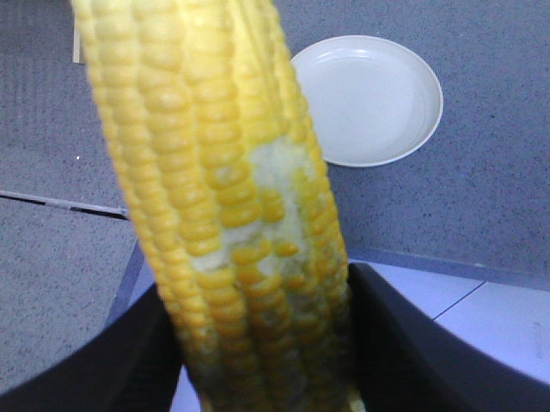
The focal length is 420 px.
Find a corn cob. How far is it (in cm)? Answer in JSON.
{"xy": [215, 150], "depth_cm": 8.3}
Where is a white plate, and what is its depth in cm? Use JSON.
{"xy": [375, 96], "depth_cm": 54.2}
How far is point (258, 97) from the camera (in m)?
0.08
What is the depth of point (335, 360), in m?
0.10
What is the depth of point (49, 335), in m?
0.43
